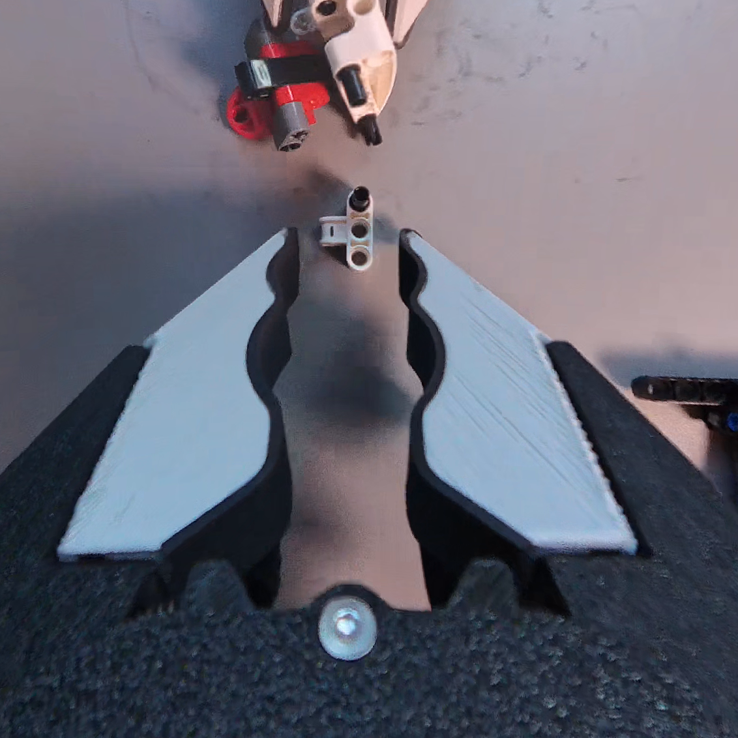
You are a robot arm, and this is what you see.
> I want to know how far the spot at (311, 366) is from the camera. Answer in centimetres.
15.6 cm
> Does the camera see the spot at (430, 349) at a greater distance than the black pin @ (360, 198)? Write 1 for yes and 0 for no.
0
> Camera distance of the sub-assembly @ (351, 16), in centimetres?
11.1 cm
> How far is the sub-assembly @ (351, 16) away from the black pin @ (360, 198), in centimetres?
4.6 cm
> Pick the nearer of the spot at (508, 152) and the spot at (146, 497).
the spot at (146, 497)
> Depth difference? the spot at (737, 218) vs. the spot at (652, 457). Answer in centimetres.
8.3 cm
